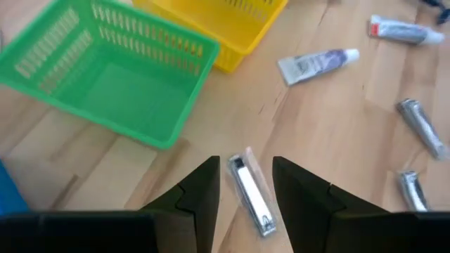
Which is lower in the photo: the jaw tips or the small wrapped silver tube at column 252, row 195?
The small wrapped silver tube at column 252, row 195.
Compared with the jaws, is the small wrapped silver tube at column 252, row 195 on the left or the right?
right
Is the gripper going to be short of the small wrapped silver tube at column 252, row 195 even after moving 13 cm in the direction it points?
No.
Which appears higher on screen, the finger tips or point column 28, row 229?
The finger tips.
